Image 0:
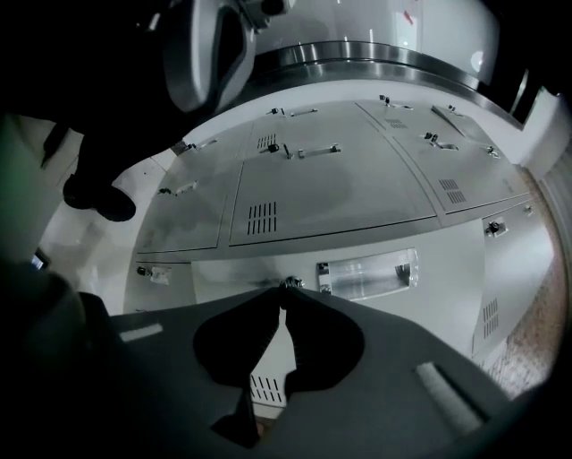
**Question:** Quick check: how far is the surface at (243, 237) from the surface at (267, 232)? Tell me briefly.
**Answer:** ~5 cm

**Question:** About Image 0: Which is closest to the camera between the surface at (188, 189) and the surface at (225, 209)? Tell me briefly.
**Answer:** I'd say the surface at (225, 209).

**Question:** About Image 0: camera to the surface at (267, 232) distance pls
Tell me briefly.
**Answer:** Looks like 25 cm.

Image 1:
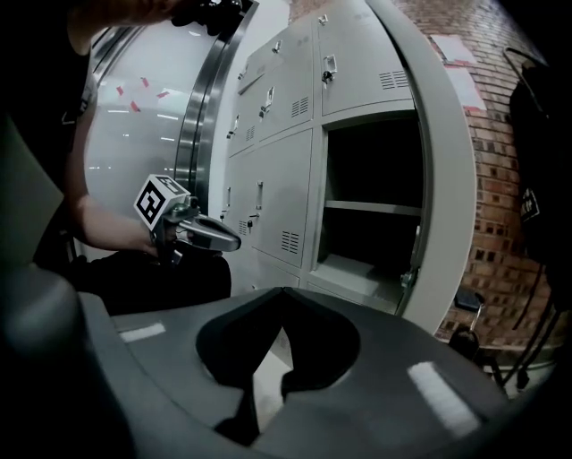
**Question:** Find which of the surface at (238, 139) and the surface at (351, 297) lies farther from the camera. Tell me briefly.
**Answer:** The more distant is the surface at (238, 139).

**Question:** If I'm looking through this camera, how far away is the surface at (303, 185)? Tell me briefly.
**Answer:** 37 cm from the camera.

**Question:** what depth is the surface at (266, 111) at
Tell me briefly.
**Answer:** Somewhere near 48 cm.

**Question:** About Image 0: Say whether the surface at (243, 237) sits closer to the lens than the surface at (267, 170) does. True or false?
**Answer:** True

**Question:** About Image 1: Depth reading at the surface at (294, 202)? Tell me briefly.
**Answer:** Estimated at 40 cm.

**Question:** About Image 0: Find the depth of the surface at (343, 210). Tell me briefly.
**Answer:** 23 cm.

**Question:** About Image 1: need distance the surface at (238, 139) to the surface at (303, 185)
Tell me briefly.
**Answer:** Best guess: 54 cm.

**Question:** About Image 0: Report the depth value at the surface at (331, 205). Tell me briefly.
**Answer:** Around 24 cm.

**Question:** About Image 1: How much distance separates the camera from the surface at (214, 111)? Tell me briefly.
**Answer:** 64 cm, roughly.

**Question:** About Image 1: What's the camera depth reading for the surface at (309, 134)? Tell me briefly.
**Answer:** 35 cm or so.

